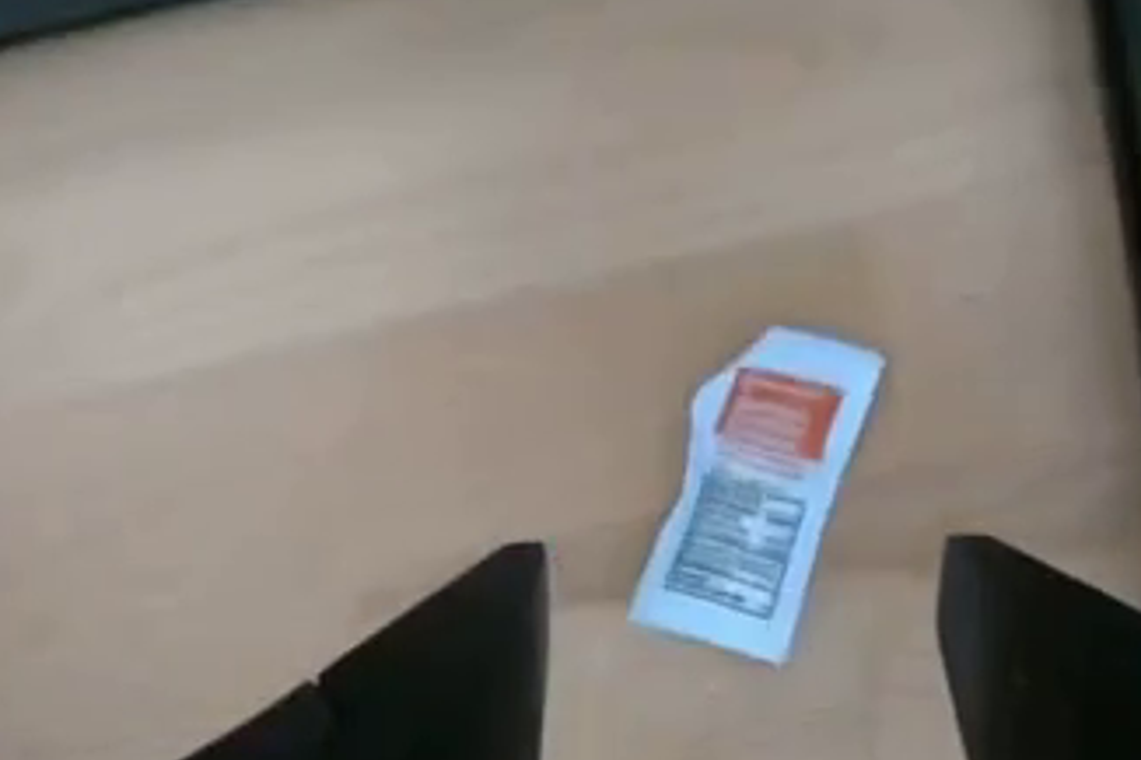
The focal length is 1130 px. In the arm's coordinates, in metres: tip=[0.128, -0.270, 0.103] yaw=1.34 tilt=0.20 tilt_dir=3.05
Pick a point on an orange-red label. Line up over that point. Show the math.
Orange-red label: at (778, 415)
Where the gripper would land: (703, 399)
Offset right in the picture: about 0.014 m
Offset up in the picture: about -0.003 m
Picture right, in the arm's axes = (cos(yaw), sin(yaw)) = (cos(1.34), sin(1.34)) = (0.229, 0.973)
Picture up, in the arm's axes = (-sin(yaw), cos(yaw)) = (-0.973, 0.229)
Move = offset right * picture right + offset up * picture up = 0.014 * (0.229, 0.973) + (-0.003) * (-0.973, 0.229) = (0.006, 0.013) m
Goal = tip + move = (0.128, -0.270) + (0.006, 0.013) = (0.134, -0.257) m
Distance to move = sqrt(0.006^2 + 0.013^2) = 0.014 m
Lined up before moving (within 0.02 m)? 0.014 < 0.02, so yes
